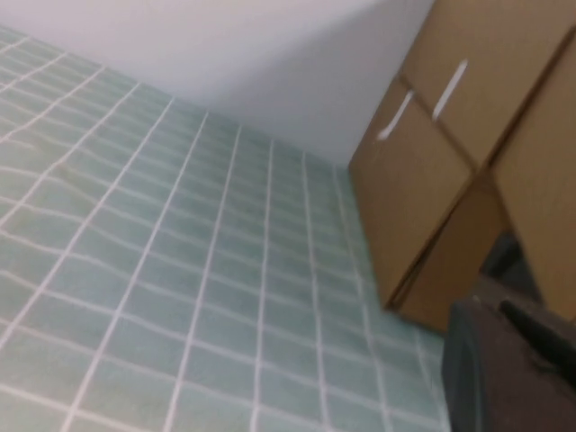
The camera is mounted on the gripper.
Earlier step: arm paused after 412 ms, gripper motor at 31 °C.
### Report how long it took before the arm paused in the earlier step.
412 ms

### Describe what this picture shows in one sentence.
A blurry view shows a greenish surface with a grid of pale lines, a pale wall behind it, brown cabinet-like panels at the right and a dark shape in the lower right corner.

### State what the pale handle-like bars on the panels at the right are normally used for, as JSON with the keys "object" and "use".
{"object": "handle", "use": "pulling a door or drawer open and shut"}

### What's the camera depth reading for the pale wall at 269,54?
Approximately 670 millimeters

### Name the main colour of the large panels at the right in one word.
Brown

### Please estimate how far the surface at 517,357 lies from the pale wall at 269,54.
Approximately 626 millimeters

